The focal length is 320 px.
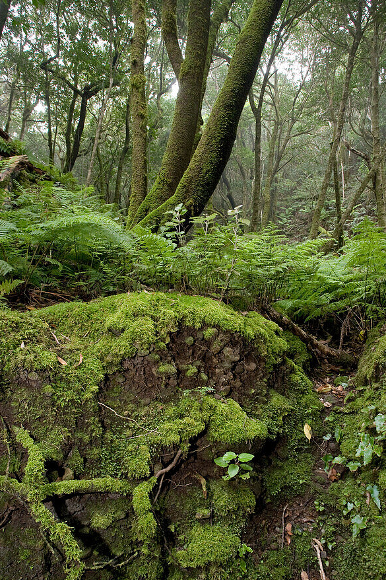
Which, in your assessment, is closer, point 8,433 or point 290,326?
point 8,433

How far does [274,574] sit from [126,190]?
32324 millimetres

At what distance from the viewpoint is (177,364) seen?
2519 mm

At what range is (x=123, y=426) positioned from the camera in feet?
7.22

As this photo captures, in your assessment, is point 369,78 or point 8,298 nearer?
point 8,298

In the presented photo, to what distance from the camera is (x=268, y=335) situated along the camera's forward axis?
288 centimetres

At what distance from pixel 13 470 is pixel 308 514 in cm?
184

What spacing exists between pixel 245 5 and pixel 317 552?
16739 millimetres

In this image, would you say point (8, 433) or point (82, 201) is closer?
point (8, 433)

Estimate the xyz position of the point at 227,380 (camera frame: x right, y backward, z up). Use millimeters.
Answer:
(279, -2538, -723)

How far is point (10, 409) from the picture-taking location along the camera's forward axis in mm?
2098

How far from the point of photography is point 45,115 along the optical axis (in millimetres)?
21084

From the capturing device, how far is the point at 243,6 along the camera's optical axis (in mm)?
13017

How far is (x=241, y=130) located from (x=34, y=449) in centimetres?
3020

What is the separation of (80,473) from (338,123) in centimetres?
978

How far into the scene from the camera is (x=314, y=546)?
183cm

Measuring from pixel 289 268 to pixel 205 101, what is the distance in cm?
3101

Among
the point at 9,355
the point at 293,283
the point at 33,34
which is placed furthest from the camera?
the point at 33,34

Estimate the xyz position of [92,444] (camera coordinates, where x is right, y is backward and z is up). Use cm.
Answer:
(-66, -210, -103)

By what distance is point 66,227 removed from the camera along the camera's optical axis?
2.94 m

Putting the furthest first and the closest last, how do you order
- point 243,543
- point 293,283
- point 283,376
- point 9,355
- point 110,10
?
point 110,10 > point 293,283 > point 283,376 > point 9,355 > point 243,543

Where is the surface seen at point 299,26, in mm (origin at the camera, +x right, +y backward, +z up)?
(5794, -18485, 14222)

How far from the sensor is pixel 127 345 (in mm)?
2488
